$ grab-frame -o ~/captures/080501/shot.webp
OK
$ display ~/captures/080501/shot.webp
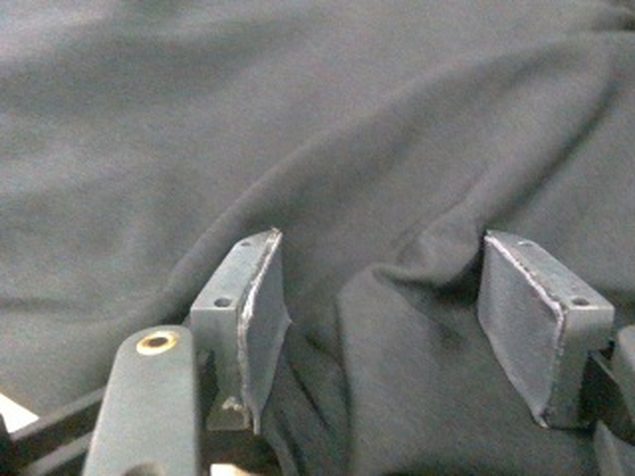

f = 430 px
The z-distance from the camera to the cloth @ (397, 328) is 10.3cm.
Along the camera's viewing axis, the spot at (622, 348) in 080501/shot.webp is 6.0cm out.
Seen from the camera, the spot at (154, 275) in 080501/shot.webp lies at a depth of 12.1cm.
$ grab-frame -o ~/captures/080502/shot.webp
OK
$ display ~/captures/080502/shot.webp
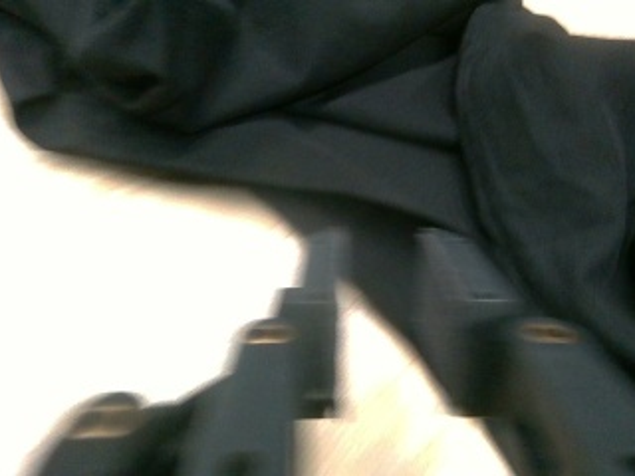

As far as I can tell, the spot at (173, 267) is 16.1cm from the camera.
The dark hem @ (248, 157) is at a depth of 18.2cm.
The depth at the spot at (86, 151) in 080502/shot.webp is 17.5cm.
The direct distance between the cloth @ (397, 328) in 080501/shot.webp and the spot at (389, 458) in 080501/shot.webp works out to 2.9cm.
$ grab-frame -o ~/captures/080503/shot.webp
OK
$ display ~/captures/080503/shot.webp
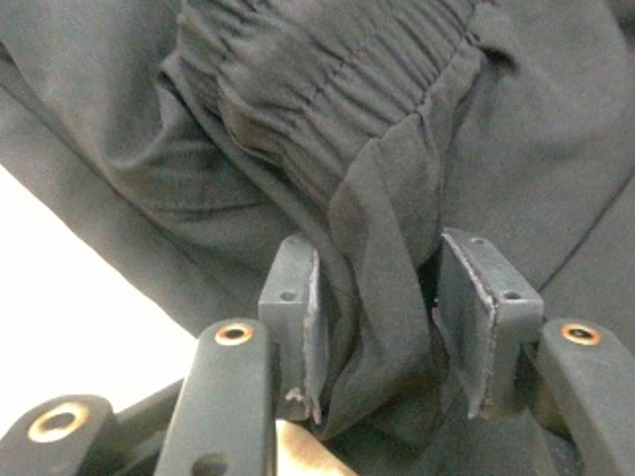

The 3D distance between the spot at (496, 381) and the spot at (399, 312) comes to 2.2cm.
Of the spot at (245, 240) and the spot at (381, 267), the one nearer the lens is the spot at (381, 267).
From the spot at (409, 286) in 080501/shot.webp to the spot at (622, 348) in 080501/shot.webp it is 5.7cm.
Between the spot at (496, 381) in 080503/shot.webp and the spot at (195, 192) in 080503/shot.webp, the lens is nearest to the spot at (496, 381) in 080503/shot.webp.
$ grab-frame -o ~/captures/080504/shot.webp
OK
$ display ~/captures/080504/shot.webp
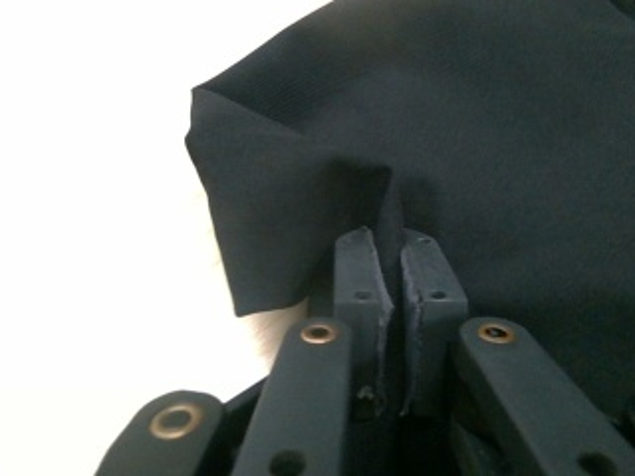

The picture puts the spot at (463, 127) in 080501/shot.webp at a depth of 13.8cm.
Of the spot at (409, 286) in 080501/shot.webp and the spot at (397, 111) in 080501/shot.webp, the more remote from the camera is the spot at (397, 111) in 080501/shot.webp.
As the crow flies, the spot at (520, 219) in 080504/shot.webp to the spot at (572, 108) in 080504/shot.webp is 5.0cm.
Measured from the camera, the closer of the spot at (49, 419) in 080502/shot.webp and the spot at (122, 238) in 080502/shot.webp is the spot at (49, 419) in 080502/shot.webp.
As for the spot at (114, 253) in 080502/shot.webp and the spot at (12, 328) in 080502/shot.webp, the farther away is the spot at (114, 253) in 080502/shot.webp.
